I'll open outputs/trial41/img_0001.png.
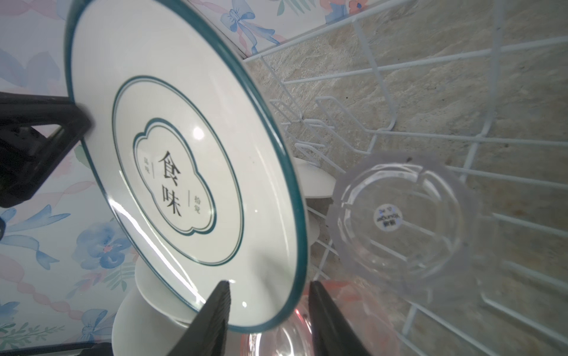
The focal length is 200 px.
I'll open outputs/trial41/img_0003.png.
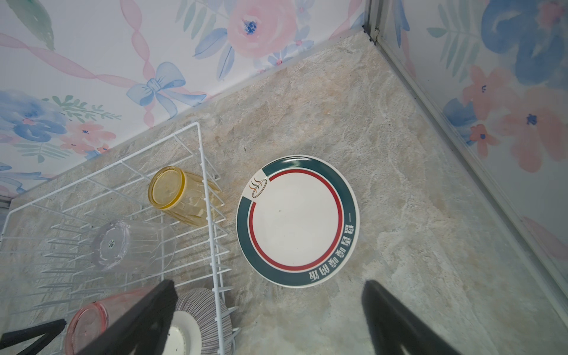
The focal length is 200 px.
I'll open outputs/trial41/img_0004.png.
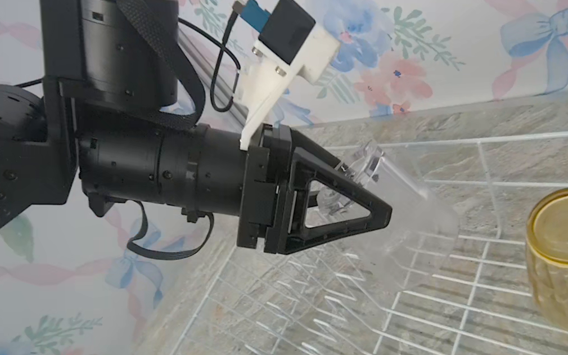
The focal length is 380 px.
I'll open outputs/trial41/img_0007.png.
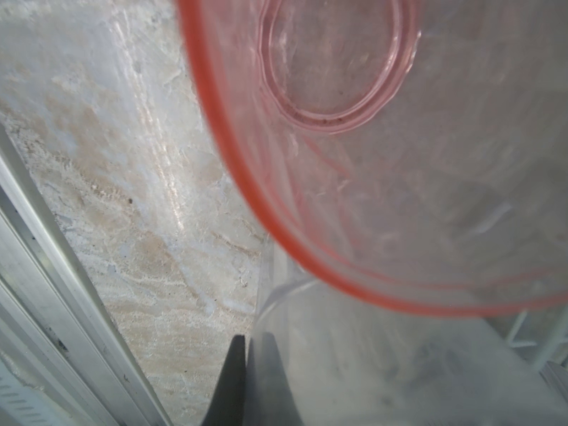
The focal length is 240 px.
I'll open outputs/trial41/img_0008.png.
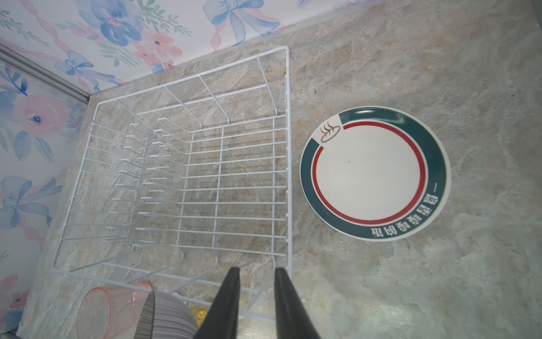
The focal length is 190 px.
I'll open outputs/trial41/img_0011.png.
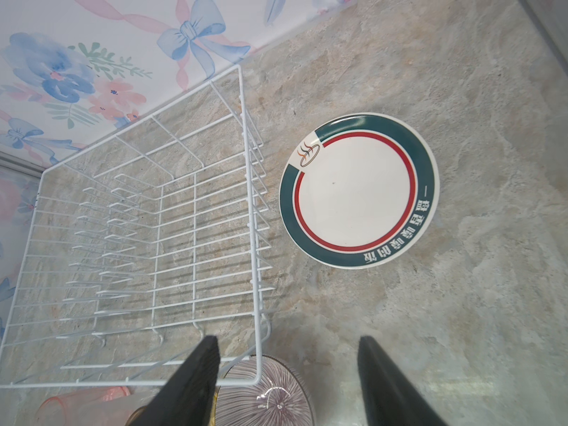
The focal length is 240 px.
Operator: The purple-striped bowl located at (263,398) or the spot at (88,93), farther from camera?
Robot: the spot at (88,93)
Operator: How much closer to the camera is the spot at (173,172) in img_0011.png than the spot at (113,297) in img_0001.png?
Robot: 16.6 cm
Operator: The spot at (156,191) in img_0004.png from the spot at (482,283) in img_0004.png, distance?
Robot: 32.6 cm
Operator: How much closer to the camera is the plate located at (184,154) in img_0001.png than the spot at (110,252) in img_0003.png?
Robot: 18.1 cm
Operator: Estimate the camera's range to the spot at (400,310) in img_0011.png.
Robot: 26.3 cm
